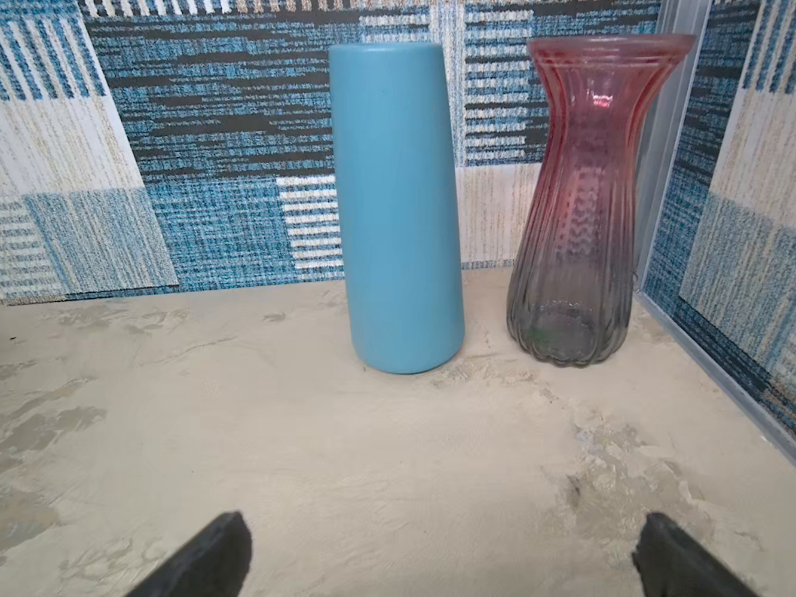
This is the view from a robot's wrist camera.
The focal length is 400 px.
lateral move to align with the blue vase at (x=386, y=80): 2.9 centimeters left
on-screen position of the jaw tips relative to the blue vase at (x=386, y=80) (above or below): below
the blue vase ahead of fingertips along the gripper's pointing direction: 19.9 centimeters
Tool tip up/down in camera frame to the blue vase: up
